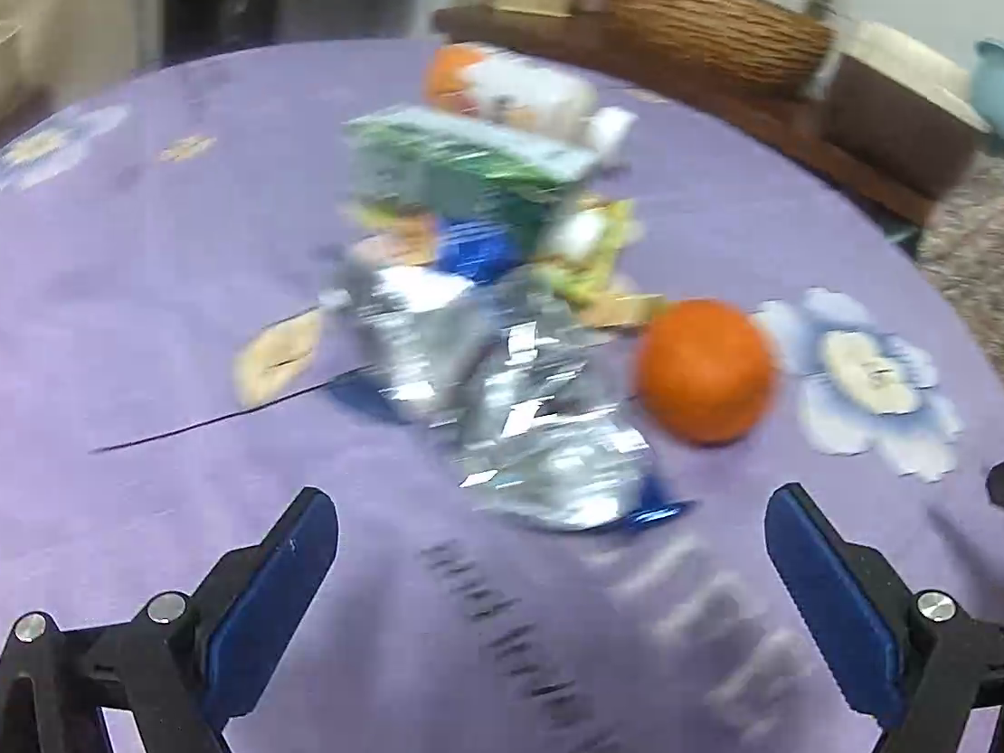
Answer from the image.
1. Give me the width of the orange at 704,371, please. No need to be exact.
about 2 in
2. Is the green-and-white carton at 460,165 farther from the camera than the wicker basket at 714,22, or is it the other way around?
the wicker basket
